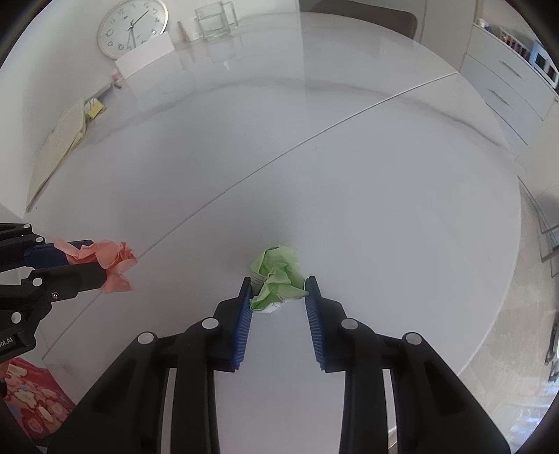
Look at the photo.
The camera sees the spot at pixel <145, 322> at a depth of 139mm.
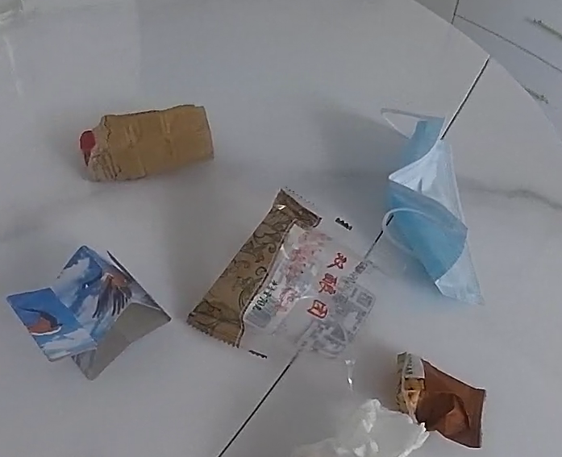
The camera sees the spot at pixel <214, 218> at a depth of 335mm.
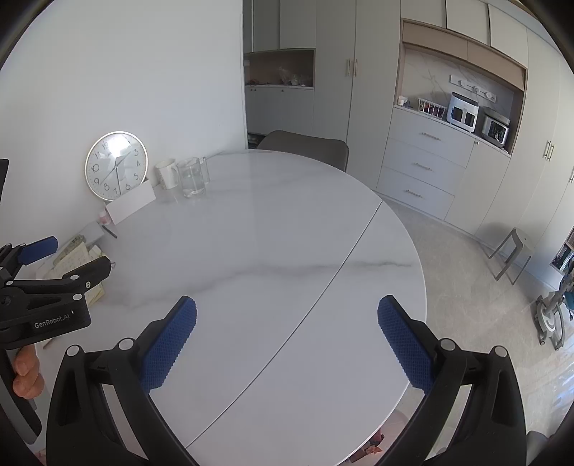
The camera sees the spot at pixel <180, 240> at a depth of 540mm.
